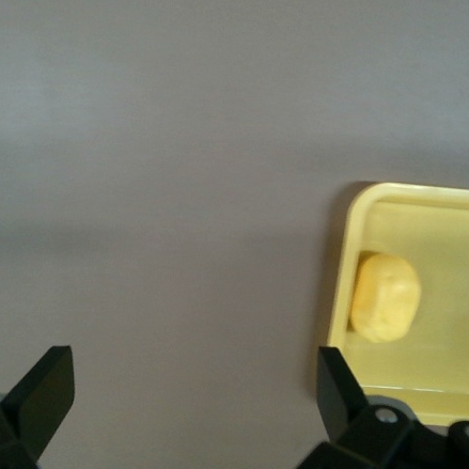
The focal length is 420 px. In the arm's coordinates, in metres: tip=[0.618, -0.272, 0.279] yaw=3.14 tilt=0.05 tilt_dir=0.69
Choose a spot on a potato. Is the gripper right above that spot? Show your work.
Potato: at (385, 297)
Where the gripper would land: (222, 244)
Offset right in the picture ≈ 0.159 m
Offset up in the picture ≈ -0.048 m
Picture right, in the arm's axes = (cos(yaw), sin(yaw)) = (cos(3.14), sin(3.14)) = (-1.000, 0.002)
Picture up, in the arm's axes = (-sin(yaw), cos(yaw)) = (-0.002, -1.000)
Move = offset right × picture right + offset up × picture up = 0.159 × (-1.000, 0.002) + (-0.048) × (-0.002, -1.000) = (-0.159, 0.048) m
New position = tip + move = (0.618, -0.272) + (-0.159, 0.048) = (0.459, -0.224) m
Distance to move = √((-0.159)² + 0.048²) = 0.166 m
Lined up (within 0.02 m)? 0.166 ≥ 0.02, so no
